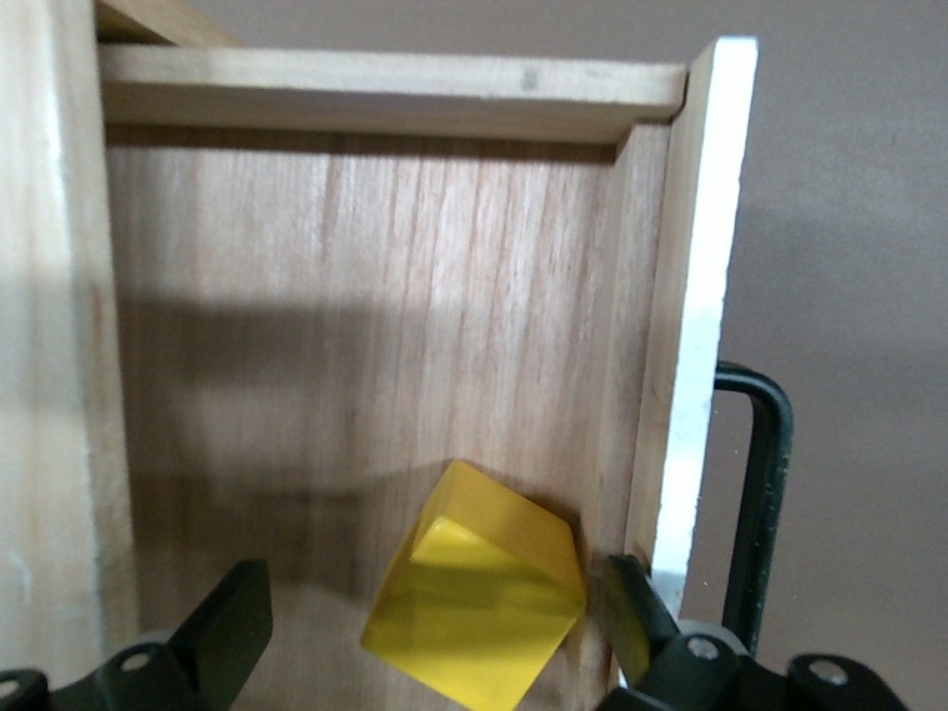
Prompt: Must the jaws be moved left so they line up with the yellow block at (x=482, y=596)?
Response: Nope.

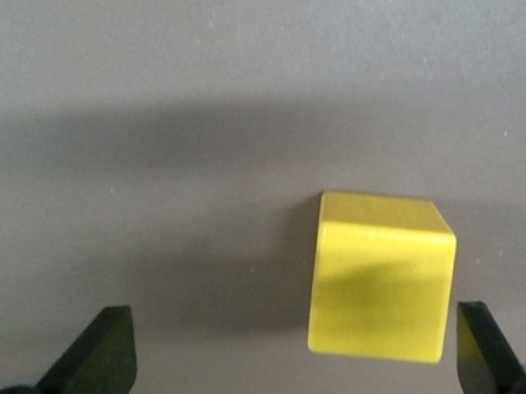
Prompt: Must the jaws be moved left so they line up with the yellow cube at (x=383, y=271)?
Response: Nope.

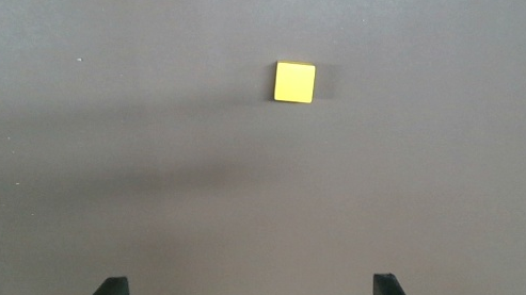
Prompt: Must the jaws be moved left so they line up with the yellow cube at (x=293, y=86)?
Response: Nope.

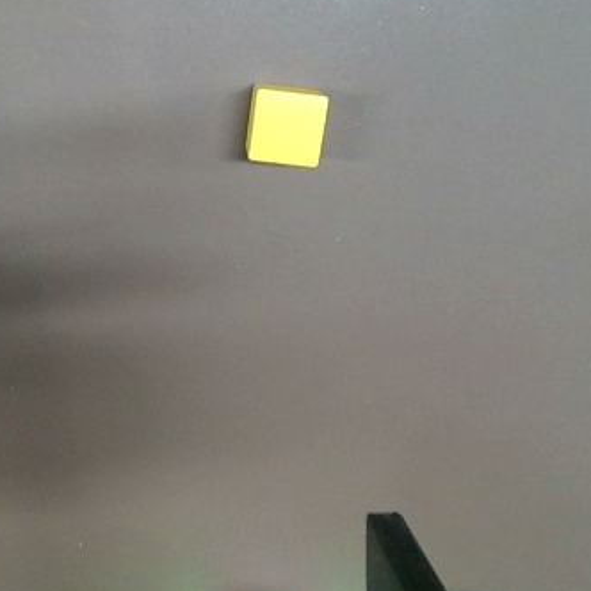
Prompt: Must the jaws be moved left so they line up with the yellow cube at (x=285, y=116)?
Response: Nope.

